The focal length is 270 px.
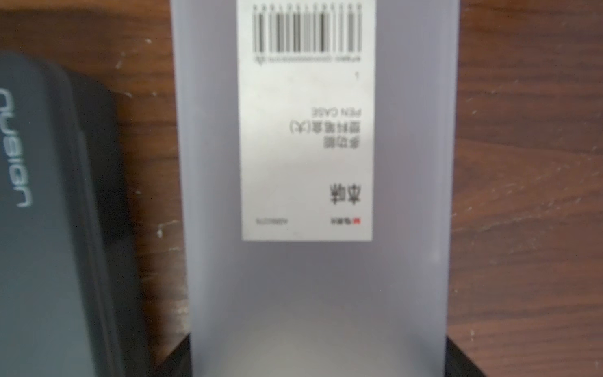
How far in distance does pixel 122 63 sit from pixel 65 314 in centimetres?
7.3

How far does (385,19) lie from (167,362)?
10.7cm

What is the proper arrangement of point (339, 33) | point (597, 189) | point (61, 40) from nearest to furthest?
point (339, 33), point (61, 40), point (597, 189)

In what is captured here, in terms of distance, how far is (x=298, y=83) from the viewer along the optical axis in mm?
64

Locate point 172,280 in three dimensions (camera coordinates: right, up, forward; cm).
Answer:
(-4.7, -3.2, 10.1)

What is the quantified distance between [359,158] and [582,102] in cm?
10.4

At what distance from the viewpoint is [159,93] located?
0.302 ft

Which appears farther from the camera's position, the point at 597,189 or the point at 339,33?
the point at 597,189

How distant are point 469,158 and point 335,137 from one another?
6.8 centimetres

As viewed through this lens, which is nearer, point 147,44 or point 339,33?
point 339,33

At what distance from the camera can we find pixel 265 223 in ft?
0.219

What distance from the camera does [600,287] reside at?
115 mm

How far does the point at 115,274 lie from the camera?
8.7 centimetres

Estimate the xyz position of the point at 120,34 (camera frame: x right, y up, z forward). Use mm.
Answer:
(-59, 47, 89)

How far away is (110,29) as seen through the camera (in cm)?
8.8

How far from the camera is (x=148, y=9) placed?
0.290ft

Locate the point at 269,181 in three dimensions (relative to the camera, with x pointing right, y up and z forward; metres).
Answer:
(-0.008, 0.002, 0.066)

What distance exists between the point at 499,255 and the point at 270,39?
0.375ft

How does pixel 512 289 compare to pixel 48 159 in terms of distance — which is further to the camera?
pixel 512 289

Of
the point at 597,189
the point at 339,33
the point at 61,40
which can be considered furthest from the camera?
the point at 597,189

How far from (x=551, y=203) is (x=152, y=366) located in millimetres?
167

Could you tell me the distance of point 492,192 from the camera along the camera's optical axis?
106mm

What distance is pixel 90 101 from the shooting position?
8.1cm
